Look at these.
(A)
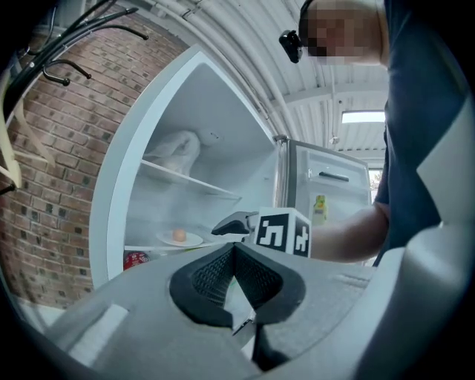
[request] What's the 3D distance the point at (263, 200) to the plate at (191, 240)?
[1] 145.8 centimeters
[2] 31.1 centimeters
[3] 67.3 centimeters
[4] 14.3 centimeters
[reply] [2] 31.1 centimeters
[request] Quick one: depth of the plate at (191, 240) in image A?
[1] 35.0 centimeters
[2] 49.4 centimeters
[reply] [1] 35.0 centimeters
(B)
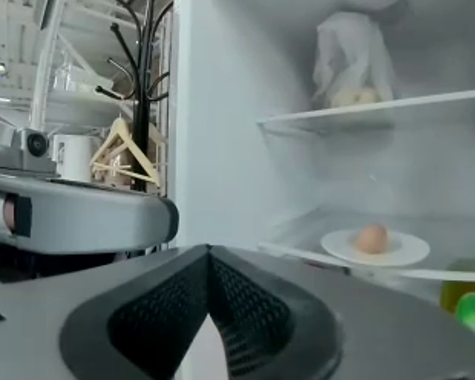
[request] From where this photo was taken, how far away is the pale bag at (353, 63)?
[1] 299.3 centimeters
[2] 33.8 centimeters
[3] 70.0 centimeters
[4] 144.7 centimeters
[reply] [2] 33.8 centimeters
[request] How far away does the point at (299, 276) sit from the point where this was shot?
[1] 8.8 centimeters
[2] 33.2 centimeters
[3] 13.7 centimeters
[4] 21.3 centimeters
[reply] [1] 8.8 centimeters
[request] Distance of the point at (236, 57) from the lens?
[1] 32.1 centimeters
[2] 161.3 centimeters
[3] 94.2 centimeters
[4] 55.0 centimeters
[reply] [1] 32.1 centimeters
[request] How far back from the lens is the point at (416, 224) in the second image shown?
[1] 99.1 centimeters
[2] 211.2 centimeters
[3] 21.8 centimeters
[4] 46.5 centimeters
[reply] [4] 46.5 centimeters
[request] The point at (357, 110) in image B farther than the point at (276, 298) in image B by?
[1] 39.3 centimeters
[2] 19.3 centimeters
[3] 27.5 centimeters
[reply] [2] 19.3 centimeters
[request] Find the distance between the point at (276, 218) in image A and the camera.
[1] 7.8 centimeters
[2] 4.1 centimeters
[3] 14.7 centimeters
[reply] [3] 14.7 centimeters
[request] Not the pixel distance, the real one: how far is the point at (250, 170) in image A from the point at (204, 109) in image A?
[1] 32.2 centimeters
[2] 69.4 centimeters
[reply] [1] 32.2 centimeters
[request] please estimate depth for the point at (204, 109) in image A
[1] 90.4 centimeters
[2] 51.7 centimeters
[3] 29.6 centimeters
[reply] [3] 29.6 centimeters
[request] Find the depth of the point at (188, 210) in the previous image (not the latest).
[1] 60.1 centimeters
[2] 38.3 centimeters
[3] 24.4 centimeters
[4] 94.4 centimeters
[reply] [1] 60.1 centimeters
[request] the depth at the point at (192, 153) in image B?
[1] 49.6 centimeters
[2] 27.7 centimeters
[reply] [2] 27.7 centimeters
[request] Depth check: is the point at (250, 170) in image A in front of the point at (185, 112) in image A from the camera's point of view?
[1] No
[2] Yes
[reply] [1] No
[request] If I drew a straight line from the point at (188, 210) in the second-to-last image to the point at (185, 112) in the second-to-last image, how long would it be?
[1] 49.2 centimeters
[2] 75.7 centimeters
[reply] [1] 49.2 centimeters
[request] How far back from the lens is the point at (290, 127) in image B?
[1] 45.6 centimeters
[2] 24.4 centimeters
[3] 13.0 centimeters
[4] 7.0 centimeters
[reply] [1] 45.6 centimeters
